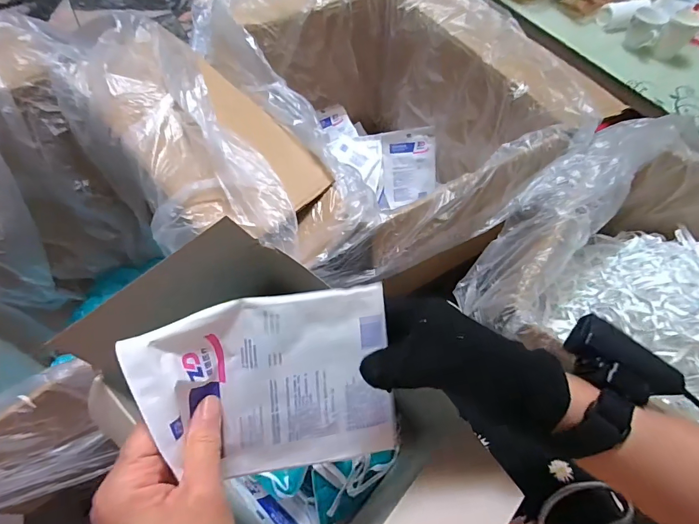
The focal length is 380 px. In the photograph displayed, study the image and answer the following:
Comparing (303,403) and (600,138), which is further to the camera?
(600,138)

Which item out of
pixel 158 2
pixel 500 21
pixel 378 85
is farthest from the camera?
pixel 158 2

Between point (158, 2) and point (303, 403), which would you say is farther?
point (158, 2)

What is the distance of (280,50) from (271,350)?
727 millimetres

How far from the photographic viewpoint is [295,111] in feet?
1.998

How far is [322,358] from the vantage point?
277 mm

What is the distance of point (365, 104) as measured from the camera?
1043 millimetres

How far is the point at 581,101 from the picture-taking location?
61.8 cm

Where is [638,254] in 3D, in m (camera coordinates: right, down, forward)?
(0.462, -0.013, 0.613)

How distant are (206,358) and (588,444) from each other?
26.5cm

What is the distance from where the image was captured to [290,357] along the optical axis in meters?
0.269

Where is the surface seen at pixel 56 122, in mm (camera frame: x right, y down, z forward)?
(-535, -255, 700)

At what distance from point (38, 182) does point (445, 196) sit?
0.763m

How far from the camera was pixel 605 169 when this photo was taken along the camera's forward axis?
0.549 meters

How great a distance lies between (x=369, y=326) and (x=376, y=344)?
0.015 meters

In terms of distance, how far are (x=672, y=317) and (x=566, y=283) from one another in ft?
0.530

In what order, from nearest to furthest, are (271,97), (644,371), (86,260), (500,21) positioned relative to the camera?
(644,371)
(271,97)
(500,21)
(86,260)

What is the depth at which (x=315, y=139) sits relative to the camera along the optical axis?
1.801 ft

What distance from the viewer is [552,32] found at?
3.407ft

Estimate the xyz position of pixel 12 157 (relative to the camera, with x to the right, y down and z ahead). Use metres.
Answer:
(-0.602, -0.187, 0.685)

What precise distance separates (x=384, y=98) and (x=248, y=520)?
97.9 cm

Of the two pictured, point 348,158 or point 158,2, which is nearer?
point 348,158

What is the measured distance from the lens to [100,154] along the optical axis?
68.8 centimetres
